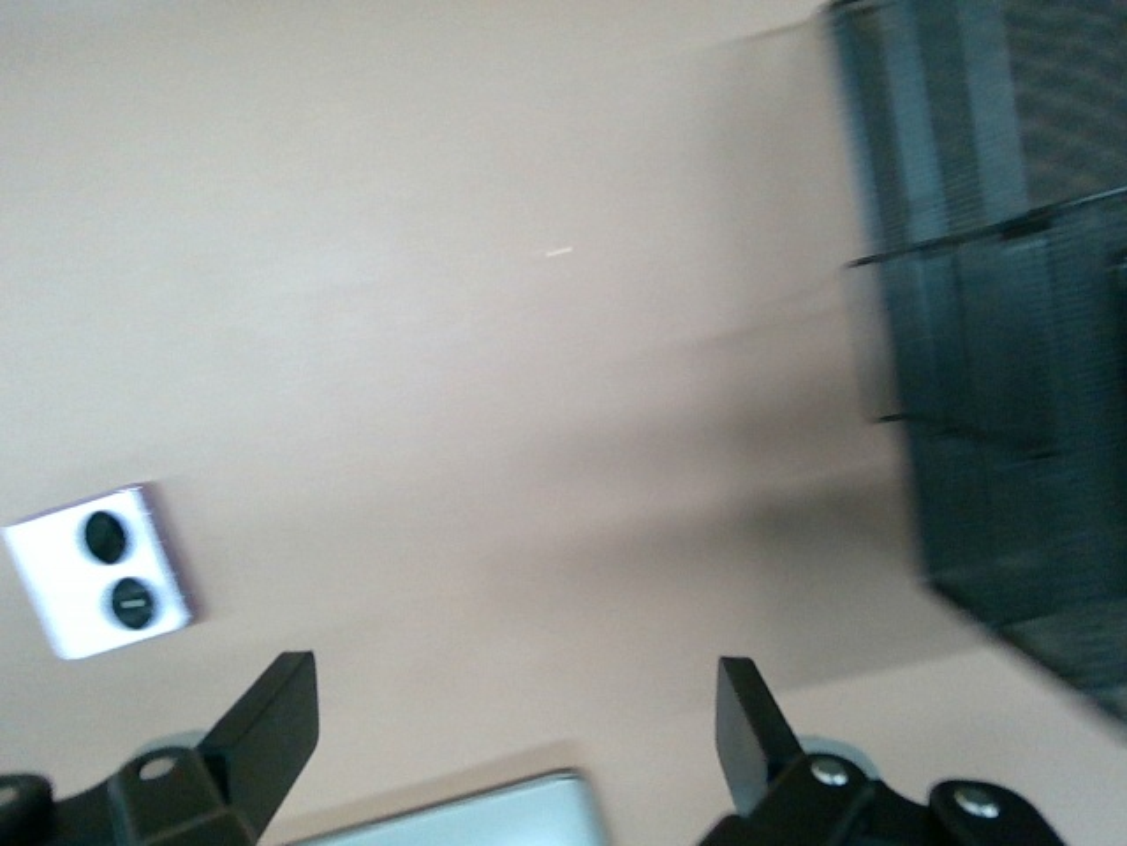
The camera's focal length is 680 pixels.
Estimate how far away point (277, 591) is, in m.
0.398
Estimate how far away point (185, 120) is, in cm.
36.5
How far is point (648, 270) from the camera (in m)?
0.376
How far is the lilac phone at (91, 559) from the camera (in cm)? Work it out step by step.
Real size ~ 8.6 cm
Endpoints: (70, 508), (127, 643)
Size in the image = sqrt((127 - 70)**2 + (643 - 508)**2) = 147 px
Distance = focal length * real size / size in the image = 680 * 8.6 / 147 = 39.8 cm
